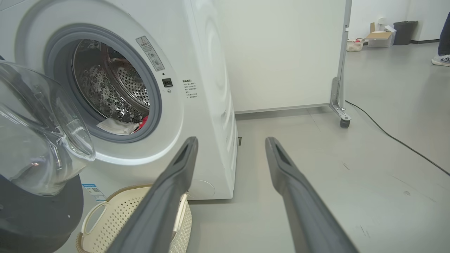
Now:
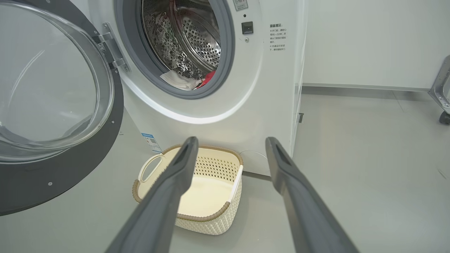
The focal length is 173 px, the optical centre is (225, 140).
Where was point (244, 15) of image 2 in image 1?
[163, 74]
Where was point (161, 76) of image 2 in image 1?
[97, 125]
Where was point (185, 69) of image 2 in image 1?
[124, 113]
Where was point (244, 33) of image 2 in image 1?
[165, 86]
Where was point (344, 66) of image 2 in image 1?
[265, 95]
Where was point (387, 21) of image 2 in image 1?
[286, 59]
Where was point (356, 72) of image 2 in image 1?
[275, 99]
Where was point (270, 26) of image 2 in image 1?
[183, 81]
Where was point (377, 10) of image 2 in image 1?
[277, 52]
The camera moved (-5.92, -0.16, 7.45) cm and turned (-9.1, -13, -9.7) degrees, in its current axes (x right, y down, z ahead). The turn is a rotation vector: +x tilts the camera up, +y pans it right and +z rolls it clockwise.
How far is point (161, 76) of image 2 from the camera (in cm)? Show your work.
Same point in image 1: (97, 125)
Lens distortion: small
With the camera's turn undone = (97, 125) rotated by (9.1, 13, 9.7) degrees = (153, 84)
Shift in x = 153 - 161 = -8 px, too small to triangulate
Depth ≈ 51.7 cm
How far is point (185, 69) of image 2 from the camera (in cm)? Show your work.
Same point in image 1: (124, 113)
Lens distortion: small
With the camera's turn undone = (124, 113) rotated by (9.1, 13, 9.7) degrees = (176, 75)
Shift in x = 176 - 185 = -9 px, too small to triangulate
Depth ≈ 58.1 cm
